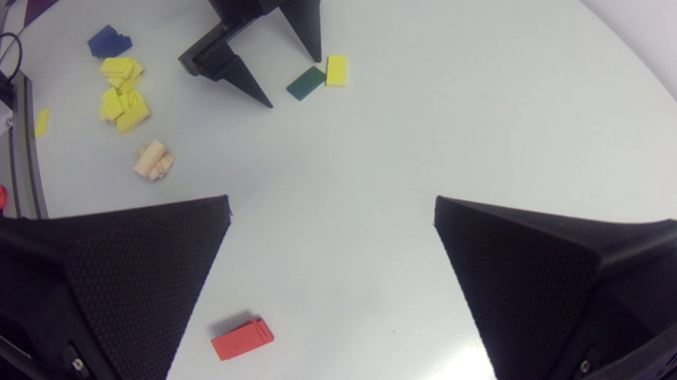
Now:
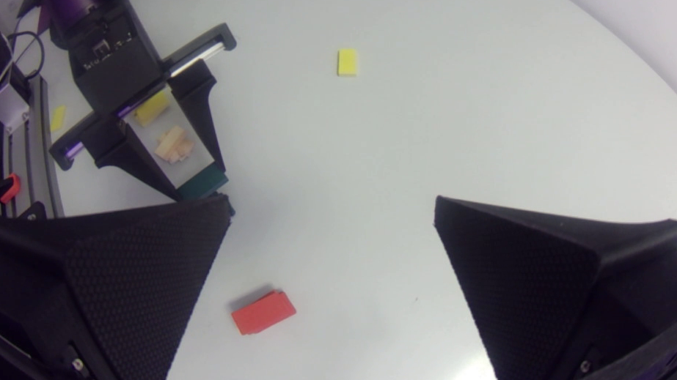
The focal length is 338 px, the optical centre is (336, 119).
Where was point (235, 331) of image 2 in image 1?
[215, 357]
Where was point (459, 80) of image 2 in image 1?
[456, 93]
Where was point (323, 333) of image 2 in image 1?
[300, 359]
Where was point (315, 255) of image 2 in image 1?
[294, 283]
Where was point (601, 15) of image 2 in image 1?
[611, 20]
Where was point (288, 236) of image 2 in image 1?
[268, 263]
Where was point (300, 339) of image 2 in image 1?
[278, 363]
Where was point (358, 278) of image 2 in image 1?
[336, 308]
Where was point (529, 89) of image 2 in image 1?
[530, 105]
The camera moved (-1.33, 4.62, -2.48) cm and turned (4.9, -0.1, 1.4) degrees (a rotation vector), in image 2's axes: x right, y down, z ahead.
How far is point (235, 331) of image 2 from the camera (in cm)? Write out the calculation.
Same point in image 1: (215, 357)
Lens distortion: too large to triangulate
Estimated depth ≈ 23.5 cm
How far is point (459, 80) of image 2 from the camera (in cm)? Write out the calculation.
Same point in image 1: (456, 93)
Lens distortion: too large to triangulate
Estimated depth ≈ 38.7 cm
